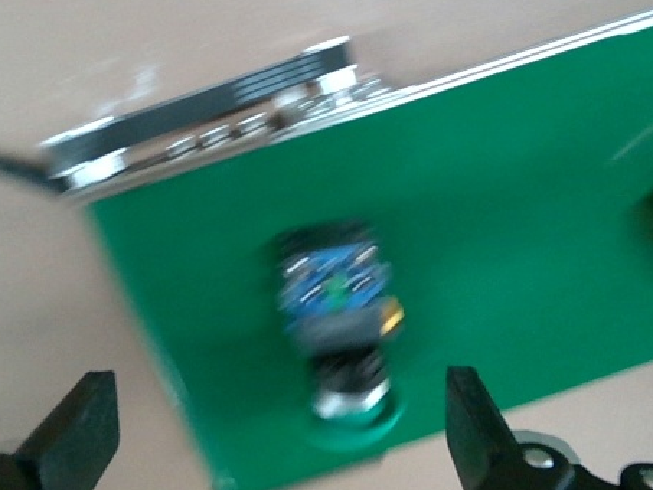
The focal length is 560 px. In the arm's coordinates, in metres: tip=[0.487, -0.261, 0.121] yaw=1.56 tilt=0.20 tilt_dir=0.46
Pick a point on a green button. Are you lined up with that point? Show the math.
Green button: at (338, 323)
Spot straight below the gripper: (280, 293)
Offset right in the image ≈ 0.022 m
Offset up in the image ≈ -0.011 m
Image right, in the arm's axes = (cos(yaw), sin(yaw)) = (cos(1.56), sin(1.56)) = (0.011, 1.000)
Image up, in the arm's axes = (-sin(yaw), cos(yaw)) = (-1.000, 0.011)
Move = offset right · image right + offset up · image up = 0.022 · (0.011, 1.000) + (-0.011) · (-1.000, 0.011) = (0.011, 0.022) m
Target = tip + move = (0.487, -0.261) + (0.011, 0.022) = (0.498, -0.239) m
Length of the move = √(0.011² + 0.022²) = 0.025 m
Lined up (within 0.02 m)? 0.025 ≥ 0.02, so no
